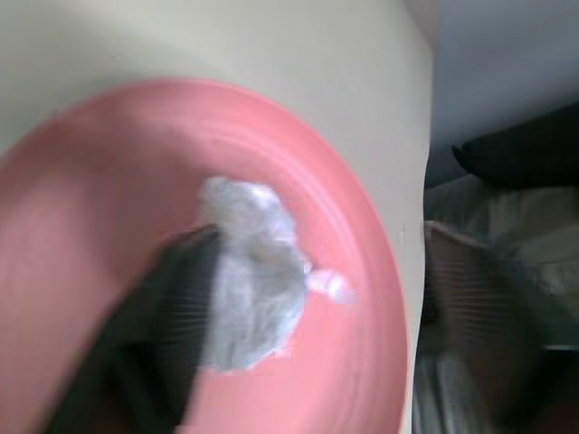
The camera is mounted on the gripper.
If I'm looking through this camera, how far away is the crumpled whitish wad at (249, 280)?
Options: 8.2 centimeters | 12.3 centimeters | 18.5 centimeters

12.3 centimeters

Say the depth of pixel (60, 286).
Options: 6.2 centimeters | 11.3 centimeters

11.3 centimeters

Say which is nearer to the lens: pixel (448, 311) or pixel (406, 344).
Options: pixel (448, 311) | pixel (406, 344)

pixel (448, 311)

